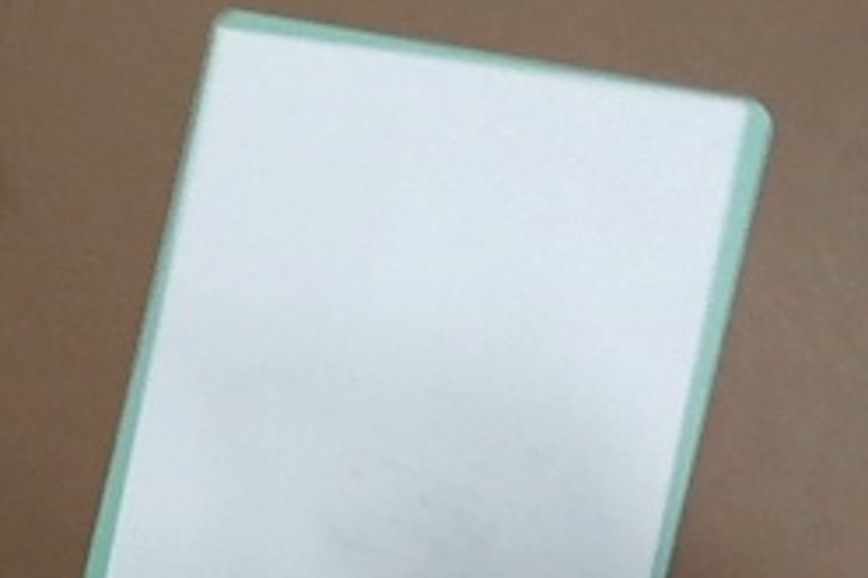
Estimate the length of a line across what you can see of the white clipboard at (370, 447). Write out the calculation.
Real span ≈ 22.3 cm
Endpoints: (129, 390), (680, 521)
Apparent span = √((680 − 129)² + (521 − 390)²) = 566 px
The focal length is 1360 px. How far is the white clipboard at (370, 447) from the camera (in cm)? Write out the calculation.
Distance = focal length × real span ÷ apparent span = 1360 × 22.3 ÷ 566 = 53.6 cm
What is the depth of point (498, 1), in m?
0.521
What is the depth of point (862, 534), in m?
0.478
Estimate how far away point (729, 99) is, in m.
0.497
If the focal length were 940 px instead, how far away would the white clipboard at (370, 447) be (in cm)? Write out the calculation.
Distance = focal length × real span ÷ apparent span = 940 × 22.3 ÷ 566 = 37.0 cm
